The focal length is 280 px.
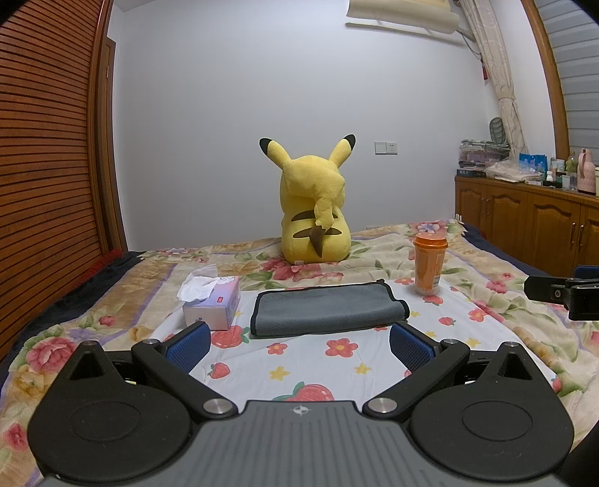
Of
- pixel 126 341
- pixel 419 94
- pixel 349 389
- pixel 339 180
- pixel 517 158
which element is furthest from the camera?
pixel 419 94

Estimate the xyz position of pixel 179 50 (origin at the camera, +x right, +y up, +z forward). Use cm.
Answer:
(-89.5, 152.0, 145.2)

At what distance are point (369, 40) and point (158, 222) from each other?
2086 millimetres

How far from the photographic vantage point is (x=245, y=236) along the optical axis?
193.2 cm

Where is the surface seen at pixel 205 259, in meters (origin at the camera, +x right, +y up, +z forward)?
(-0.375, 0.001, 1.033)

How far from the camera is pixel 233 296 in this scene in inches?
23.06

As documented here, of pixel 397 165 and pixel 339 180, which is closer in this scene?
pixel 339 180

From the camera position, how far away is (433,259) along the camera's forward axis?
22.71 inches

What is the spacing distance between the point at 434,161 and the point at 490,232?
68.7cm

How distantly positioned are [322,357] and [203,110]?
1.83m

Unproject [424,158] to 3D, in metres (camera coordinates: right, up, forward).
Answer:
(0.915, 0.755, 1.854)

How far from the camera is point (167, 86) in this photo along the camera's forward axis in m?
1.54

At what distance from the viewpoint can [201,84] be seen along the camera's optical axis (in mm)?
1566

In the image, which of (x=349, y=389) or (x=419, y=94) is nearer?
(x=349, y=389)

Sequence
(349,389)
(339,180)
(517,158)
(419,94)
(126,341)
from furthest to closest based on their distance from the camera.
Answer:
(419,94), (517,158), (339,180), (126,341), (349,389)

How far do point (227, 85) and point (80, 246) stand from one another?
1460 mm

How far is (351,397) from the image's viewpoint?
0.34m

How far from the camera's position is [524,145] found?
1.37 m

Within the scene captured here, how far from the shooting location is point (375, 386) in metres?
0.36

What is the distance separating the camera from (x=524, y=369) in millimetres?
65

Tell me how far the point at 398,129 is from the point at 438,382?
2.08 meters

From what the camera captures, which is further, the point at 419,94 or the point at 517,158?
the point at 419,94
